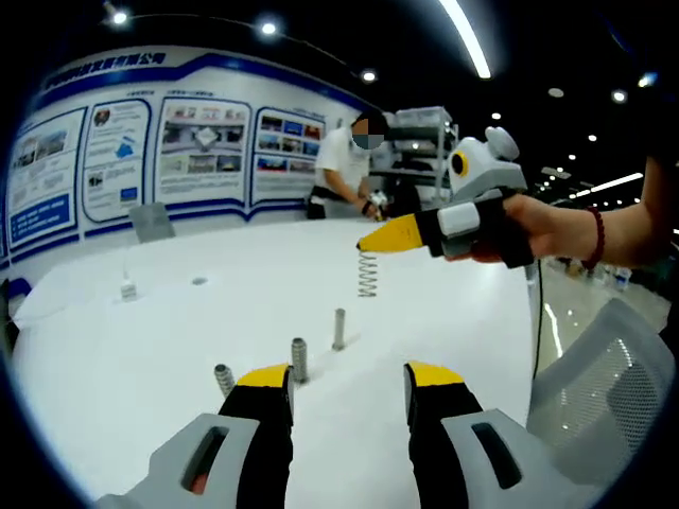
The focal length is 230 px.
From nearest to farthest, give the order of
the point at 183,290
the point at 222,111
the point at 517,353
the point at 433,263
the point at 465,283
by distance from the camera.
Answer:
the point at 517,353
the point at 183,290
the point at 465,283
the point at 433,263
the point at 222,111

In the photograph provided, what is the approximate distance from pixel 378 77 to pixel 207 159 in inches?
116.23

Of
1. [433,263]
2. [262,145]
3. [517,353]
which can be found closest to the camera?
[517,353]

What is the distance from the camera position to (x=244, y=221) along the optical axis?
2.191m

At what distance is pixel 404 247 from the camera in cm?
16.6

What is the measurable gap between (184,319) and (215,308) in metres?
0.065

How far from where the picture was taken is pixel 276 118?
2036 millimetres

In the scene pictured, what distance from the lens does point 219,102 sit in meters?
1.520

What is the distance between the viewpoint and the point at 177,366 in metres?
0.197

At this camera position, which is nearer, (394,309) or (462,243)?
(462,243)

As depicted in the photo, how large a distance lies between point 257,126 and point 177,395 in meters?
2.446

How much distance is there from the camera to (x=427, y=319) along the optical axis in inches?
14.27

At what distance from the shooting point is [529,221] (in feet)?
0.523

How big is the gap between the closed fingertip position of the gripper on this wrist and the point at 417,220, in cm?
11.4

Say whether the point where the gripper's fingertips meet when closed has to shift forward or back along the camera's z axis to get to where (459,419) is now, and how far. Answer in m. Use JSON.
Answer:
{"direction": "back", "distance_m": 0.060}

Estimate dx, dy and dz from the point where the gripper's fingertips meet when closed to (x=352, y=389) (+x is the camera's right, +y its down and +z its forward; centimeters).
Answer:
(0.5, 8.3, 10.0)

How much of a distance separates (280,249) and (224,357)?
508mm

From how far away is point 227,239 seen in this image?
814 mm

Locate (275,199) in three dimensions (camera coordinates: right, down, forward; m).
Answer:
(-0.779, -0.674, 2.388)

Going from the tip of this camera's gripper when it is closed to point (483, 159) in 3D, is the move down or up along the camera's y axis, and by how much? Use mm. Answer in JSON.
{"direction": "up", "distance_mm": 152}

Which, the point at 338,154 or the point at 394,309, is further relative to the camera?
the point at 338,154

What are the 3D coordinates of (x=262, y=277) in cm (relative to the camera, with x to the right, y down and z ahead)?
(-18.7, 4.0, 48.9)

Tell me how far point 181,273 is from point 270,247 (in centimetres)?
32.8

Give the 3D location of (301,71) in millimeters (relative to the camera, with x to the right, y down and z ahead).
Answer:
(-521, -2297, 1995)

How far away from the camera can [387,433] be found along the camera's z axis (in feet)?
0.525

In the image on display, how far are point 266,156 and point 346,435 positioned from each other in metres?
2.491

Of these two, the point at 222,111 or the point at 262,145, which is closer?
the point at 222,111
